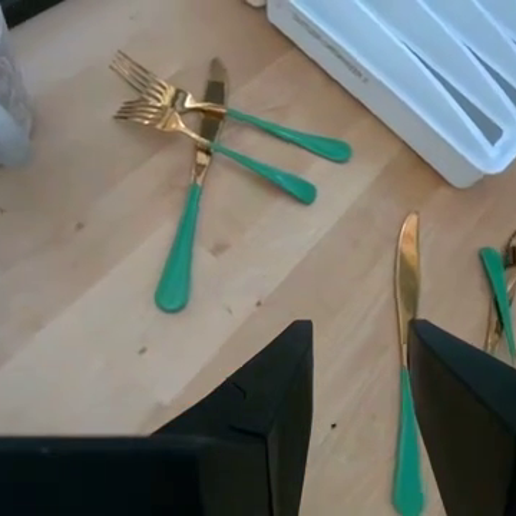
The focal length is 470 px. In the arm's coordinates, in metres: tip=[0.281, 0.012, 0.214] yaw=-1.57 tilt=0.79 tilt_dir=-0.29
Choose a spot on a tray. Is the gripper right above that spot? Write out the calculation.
Tray: pixel (455, 72)
Going straight down, the gripper lands at: (239, 418)
Offset right in the image ≈ 0.190 m
Offset up in the image ≈ 0.331 m
Image right, in the arm's axes = (cos(yaw), sin(yaw)) = (cos(-1.57), sin(-1.57)) = (0.001, -1.000)
Image up, in the arm's axes = (-sin(yaw), cos(yaw)) = (1.000, 0.001)
Move = offset right × image right + offset up × image up = 0.190 × (0.001, -1.000) + 0.331 × (1.000, 0.001) = (0.331, -0.190) m
Target = tip + move = (0.281, 0.012) + (0.331, -0.190) = (0.612, -0.178) m
Length of the move = √(0.331² + (-0.190)²) = 0.382 m
Lined up (within 0.02 m)? 0.382 ≥ 0.02, so no
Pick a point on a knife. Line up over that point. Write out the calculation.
Knife: pixel (406, 287)
Going straight down, the gripper lands at: (239, 418)
Offset right in the image ≈ 0.125 m
Offset up in the image ≈ 0.103 m
Image right, in the arm's axes = (cos(yaw), sin(yaw)) = (cos(-1.57), sin(-1.57)) = (0.001, -1.000)
Image up, in the arm's axes = (-sin(yaw), cos(yaw)) = (1.000, 0.001)
Move = offset right × image right + offset up × image up = 0.125 × (0.001, -1.000) + 0.103 × (1.000, 0.001) = (0.103, -0.125) m
Target = tip + move = (0.281, 0.012) + (0.103, -0.125) = (0.384, -0.113) m
Length of the move = √(0.103² + (-0.125)²) = 0.162 m
Lined up to begin with (within 0.02 m)? 0.162 ≥ 0.02, so no
